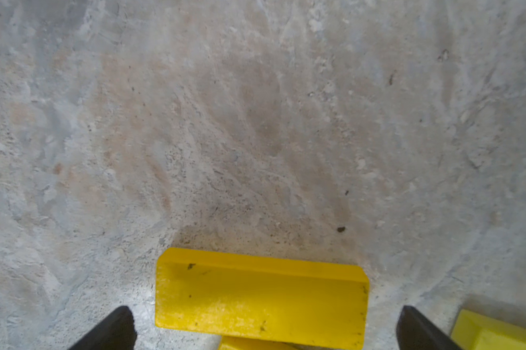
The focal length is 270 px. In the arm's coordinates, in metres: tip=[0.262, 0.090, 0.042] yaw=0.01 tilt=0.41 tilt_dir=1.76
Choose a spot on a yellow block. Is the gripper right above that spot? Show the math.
Yellow block: pixel (301, 302)
Spot straight below the gripper: (267, 288)
Error right in the picture ≈ 0.015 m
Error up in the picture ≈ -0.005 m
Picture right, in the arm's axes = (cos(yaw), sin(yaw)) = (cos(0.01), sin(0.01)) = (1.000, 0.010)
Picture up, in the arm's axes = (-sin(yaw), cos(yaw)) = (-0.010, 1.000)
Move = error right × picture right + error up × picture up = 0.015 × (1.000, 0.010) + (-0.005) × (-0.010, 1.000) = (0.015, -0.005) m
Target = tip + move = (0.262, 0.090) + (0.015, -0.005) = (0.277, 0.085) m
Distance to move = √(0.015² + (-0.005)²) = 0.016 m
Lined up (within 0.02 m)? 0.016 < 0.02, so yes
